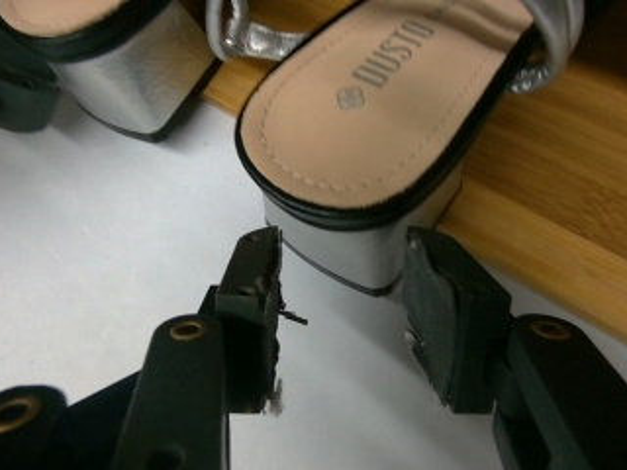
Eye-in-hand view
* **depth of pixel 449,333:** 78 mm
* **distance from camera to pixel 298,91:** 118 mm
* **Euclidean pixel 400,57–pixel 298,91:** 30 mm
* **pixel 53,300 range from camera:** 170 mm
